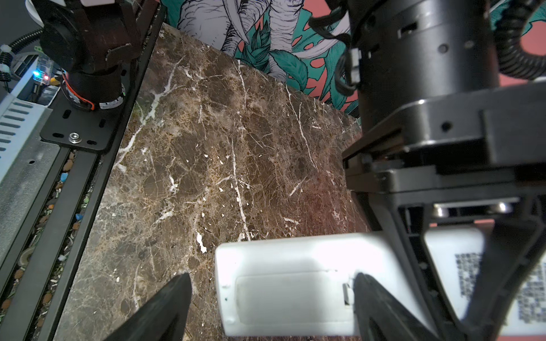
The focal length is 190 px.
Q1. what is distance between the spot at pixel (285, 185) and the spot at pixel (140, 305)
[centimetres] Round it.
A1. roughly 31 cm

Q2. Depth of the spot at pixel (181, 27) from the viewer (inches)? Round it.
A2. roughly 20 in

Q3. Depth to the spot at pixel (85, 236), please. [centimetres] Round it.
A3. roughly 24 cm

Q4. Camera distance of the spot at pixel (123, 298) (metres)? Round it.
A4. roughly 0.23 m

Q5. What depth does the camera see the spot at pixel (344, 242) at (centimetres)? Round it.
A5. roughly 10 cm

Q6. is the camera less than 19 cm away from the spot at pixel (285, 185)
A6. no

